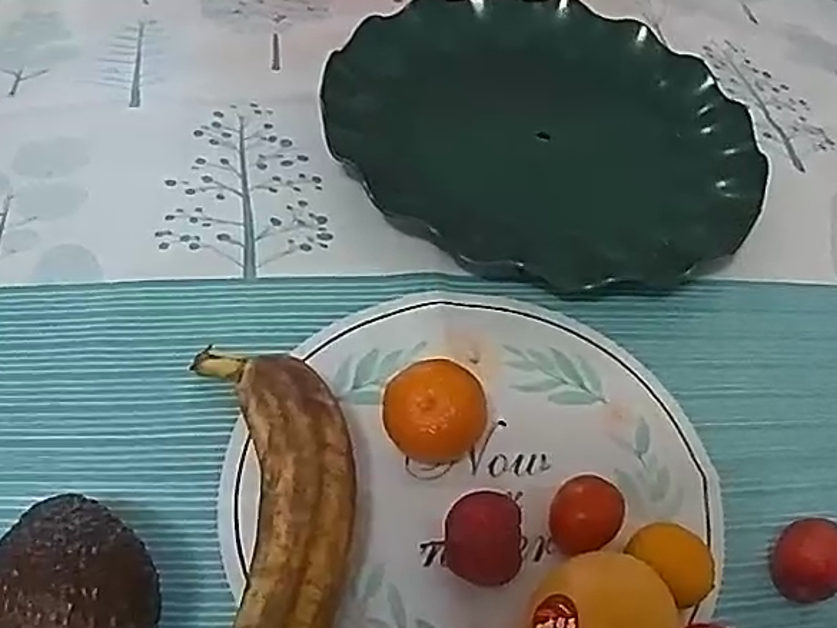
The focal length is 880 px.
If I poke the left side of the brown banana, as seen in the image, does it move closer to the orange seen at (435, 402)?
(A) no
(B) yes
B
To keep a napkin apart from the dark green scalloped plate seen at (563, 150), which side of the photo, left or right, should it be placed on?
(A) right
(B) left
B
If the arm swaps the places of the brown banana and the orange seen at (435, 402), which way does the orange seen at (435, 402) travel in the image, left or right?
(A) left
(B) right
A
